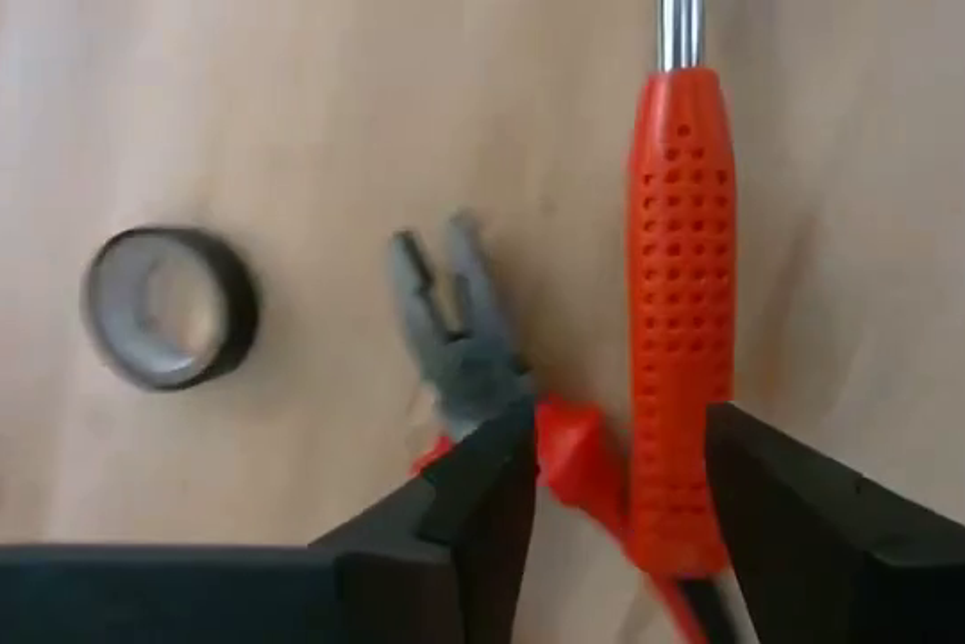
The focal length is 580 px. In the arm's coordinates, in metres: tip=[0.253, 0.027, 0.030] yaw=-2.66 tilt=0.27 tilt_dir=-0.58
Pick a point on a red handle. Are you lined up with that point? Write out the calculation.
Red handle: pixel (679, 340)
Spot straight below the gripper: (625, 407)
Error right in the image ≈ 0.011 m
Error up in the image ≈ 0.015 m
Image right, in the arm's axes = (cos(yaw), sin(yaw)) = (cos(-2.66), sin(-2.66)) = (-0.886, -0.463)
Image up, in the arm's axes = (-sin(yaw), cos(yaw)) = (0.463, -0.886)
Move = error right × image right + error up × image up = 0.011 × (-0.886, -0.463) + 0.015 × (0.463, -0.886) = (-0.003, -0.018) m
New position = tip + move = (0.253, 0.027) + (-0.003, -0.018) = (0.250, 0.009) m
Distance to move = √((-0.003)² + (-0.018)²) = 0.018 m
Lined up (within 0.02 m)? 0.018 < 0.02, so yes
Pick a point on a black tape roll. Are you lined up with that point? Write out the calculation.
Black tape roll: pixel (172, 310)
Spot straight below the gripper: (625, 407)
Error right in the image ≈ -0.122 m
Error up in the image ≈ 0.019 m
Image right, in the arm's axes = (cos(yaw), sin(yaw)) = (cos(-2.66), sin(-2.66)) = (-0.886, -0.463)
Image up, in the arm's axes = (-sin(yaw), cos(yaw)) = (0.463, -0.886)
Move = error right × image right + error up × image up = -0.122 × (-0.886, -0.463) + 0.019 × (0.463, -0.886) = (0.117, 0.040) m
New position = tip + move = (0.253, 0.027) + (0.117, 0.040) = (0.370, 0.067) m
Distance to move = √(0.117² + 0.040²) = 0.124 m
Lined up (within 0.02 m)? 0.124 ≥ 0.02, so no
